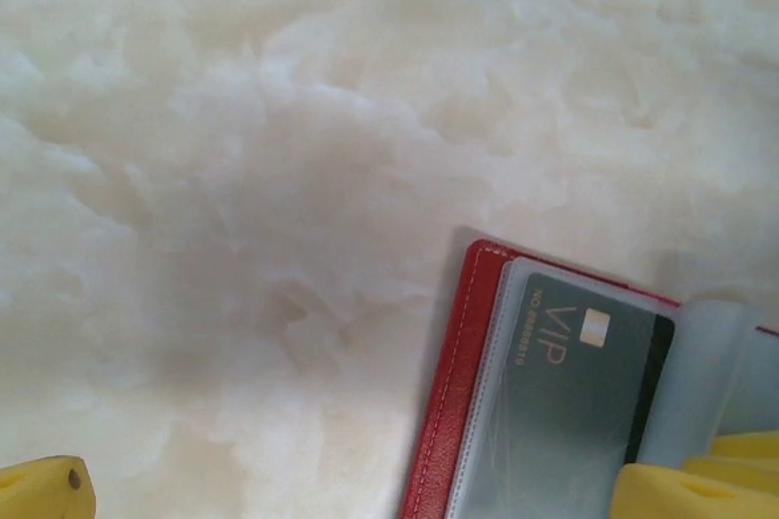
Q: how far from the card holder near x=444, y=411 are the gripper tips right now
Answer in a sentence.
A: The card holder near x=444, y=411 is located 8.0 cm from the end effector's fingertips.
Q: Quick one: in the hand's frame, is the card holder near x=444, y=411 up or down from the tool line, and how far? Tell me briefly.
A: Move the gripper 3.5 cm down.
